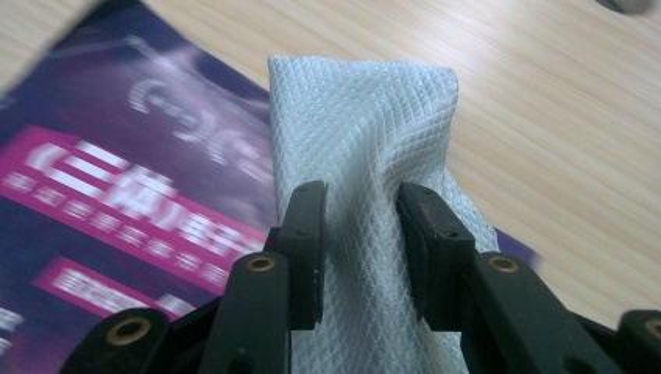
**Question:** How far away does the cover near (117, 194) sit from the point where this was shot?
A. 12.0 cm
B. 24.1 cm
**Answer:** A.

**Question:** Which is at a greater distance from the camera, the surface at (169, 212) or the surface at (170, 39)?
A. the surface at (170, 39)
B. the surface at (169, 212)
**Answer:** A.

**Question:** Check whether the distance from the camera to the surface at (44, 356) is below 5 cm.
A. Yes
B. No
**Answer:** B.

